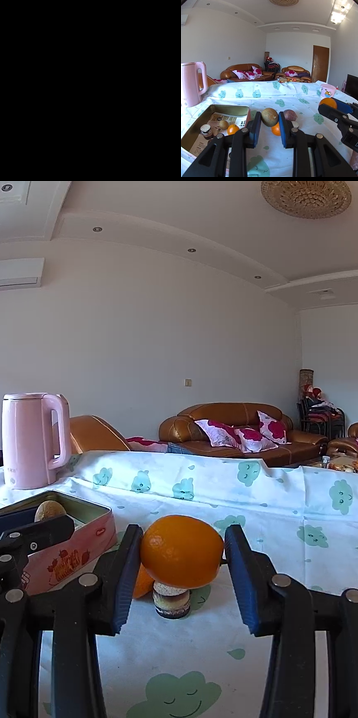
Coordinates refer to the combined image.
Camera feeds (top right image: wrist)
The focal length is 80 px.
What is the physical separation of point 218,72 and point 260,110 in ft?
8.118

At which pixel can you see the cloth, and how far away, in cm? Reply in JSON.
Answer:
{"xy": [265, 138], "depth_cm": 18.5}

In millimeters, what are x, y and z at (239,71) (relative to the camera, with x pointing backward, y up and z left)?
(-2272, 510, 875)

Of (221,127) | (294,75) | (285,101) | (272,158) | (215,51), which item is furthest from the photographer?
(294,75)

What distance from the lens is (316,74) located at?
12.256ft

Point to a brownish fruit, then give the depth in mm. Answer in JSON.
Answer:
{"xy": [269, 119], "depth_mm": 104}

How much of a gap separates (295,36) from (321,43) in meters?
1.442

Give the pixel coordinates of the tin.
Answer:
(197, 130)

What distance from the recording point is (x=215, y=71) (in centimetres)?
207.6

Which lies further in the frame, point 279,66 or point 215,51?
point 279,66

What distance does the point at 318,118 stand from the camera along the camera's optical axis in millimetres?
258

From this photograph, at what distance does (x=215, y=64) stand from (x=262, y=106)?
2433 millimetres

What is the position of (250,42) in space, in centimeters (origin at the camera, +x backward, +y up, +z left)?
(-319.2, 205.5, 84.1)

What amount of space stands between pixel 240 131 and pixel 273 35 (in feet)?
16.564

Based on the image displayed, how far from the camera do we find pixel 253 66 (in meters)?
3.213

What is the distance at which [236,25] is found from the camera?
2293mm

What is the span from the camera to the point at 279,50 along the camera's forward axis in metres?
4.185

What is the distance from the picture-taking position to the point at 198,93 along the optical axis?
1.030ft

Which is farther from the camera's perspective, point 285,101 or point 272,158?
point 285,101

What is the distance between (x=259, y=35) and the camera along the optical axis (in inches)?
144.89
